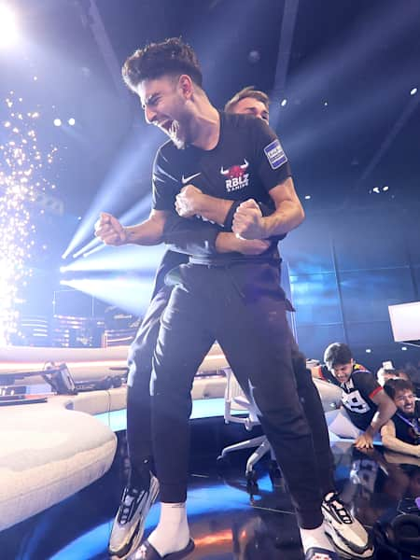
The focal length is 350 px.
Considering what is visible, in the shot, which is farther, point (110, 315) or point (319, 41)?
point (110, 315)

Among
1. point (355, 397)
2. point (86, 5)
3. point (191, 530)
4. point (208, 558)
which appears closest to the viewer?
point (208, 558)

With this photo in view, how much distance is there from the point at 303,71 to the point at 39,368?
506 centimetres

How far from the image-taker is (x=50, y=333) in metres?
6.50

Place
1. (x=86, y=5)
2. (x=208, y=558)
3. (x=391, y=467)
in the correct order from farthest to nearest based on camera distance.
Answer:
1. (x=86, y=5)
2. (x=391, y=467)
3. (x=208, y=558)

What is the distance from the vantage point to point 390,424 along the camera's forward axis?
259cm

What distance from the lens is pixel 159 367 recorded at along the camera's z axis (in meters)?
1.10

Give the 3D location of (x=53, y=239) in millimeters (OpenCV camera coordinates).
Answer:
(-3544, -920, 7840)

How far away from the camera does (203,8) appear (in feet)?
12.8

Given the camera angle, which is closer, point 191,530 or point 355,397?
point 191,530

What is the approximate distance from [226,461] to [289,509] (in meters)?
0.96

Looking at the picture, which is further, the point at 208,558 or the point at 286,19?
the point at 286,19

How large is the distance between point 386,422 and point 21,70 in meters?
5.65

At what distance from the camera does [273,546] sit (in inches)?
45.2

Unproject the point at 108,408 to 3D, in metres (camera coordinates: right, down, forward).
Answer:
(-0.83, 1.05, 2.82)

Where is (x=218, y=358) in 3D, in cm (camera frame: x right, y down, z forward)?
(11, 96, 421)

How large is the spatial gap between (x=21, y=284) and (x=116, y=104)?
4204 millimetres

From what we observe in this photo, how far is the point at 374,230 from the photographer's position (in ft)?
32.9

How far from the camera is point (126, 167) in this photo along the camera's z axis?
7016 millimetres

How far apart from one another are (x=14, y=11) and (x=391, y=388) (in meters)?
5.11

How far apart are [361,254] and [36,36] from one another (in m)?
8.84

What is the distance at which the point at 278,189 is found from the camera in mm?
1059

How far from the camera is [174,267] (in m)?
1.36
